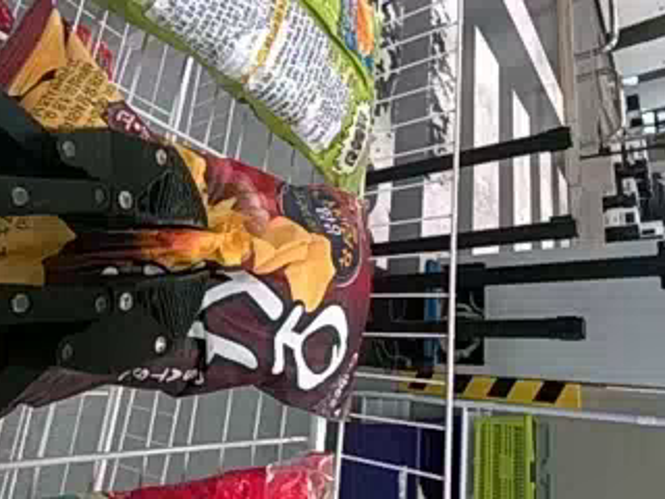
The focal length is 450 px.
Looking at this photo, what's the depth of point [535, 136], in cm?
That's 148.8cm.
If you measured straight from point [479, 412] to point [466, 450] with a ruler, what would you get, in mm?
Just about 147mm.
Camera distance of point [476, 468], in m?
It's roughly 1.554m from the lens.
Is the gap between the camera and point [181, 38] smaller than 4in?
no
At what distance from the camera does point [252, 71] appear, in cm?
That's 22.8cm.
